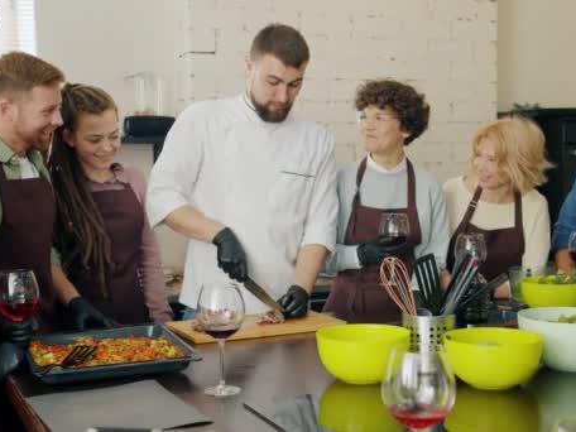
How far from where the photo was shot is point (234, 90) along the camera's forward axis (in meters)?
4.63

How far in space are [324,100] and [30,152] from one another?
103 inches

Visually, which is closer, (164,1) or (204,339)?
(204,339)

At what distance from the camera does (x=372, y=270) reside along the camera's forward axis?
2.93 metres

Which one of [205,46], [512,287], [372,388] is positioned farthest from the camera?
[205,46]

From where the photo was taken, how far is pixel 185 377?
1.81 meters

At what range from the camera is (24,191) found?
2.35m

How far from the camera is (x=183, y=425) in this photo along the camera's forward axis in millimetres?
1467

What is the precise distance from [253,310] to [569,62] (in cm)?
394

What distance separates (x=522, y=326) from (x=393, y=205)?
127 centimetres

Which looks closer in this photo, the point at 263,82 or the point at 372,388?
the point at 372,388

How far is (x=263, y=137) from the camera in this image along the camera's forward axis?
2.91m

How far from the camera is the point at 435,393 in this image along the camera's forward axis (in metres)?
1.21

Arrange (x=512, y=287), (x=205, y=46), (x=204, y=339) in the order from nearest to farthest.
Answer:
(x=204, y=339), (x=512, y=287), (x=205, y=46)

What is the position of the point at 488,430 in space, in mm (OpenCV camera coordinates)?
(347, 371, 1410)

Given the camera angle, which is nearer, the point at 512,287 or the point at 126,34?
the point at 512,287

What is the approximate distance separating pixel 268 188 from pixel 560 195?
110 inches

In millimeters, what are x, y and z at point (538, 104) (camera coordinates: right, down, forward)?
(1725, -770, 5585)

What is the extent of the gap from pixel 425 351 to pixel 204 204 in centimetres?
174

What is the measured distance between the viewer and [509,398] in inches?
62.9

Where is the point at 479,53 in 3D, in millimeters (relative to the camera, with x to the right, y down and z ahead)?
(1227, -1041, 5215)

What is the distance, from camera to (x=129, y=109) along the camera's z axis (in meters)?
4.64

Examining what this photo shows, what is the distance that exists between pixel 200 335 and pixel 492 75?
368 cm
